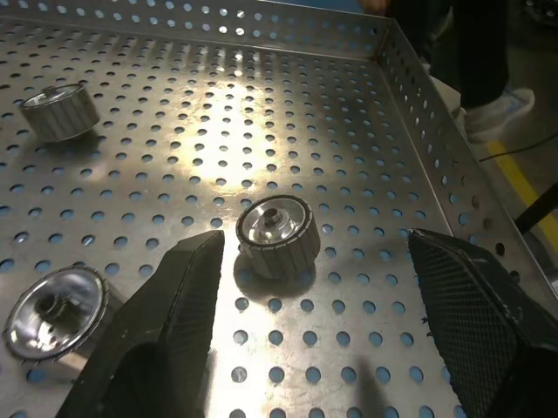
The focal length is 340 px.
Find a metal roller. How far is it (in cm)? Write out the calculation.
Pixel: (277, 234)
Endpoints: (265, 199), (295, 276)
Span in pixels = √((295 − 265)² + (276 − 199)²) = 83 px
Physical span ≈ 3.9 cm
Depth = focal length × physical span ÷ span in pixels = 340 × 3.9 ÷ 83 = 16.0 cm
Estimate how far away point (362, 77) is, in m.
0.303
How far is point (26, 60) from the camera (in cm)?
26.0
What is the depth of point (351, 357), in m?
0.145
